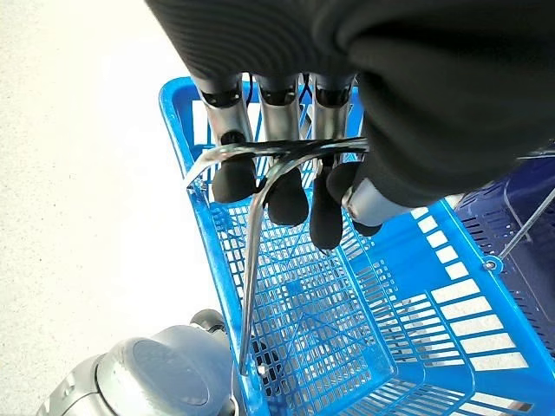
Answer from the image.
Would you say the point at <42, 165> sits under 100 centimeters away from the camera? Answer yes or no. Yes.
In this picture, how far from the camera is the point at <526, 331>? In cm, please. 26.3 centimeters.
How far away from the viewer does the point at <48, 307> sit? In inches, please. 20.6 inches.
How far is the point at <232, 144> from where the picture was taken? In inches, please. 4.6 inches.
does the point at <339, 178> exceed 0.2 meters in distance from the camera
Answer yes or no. No.
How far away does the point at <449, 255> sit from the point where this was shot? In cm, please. 33.1 centimeters.
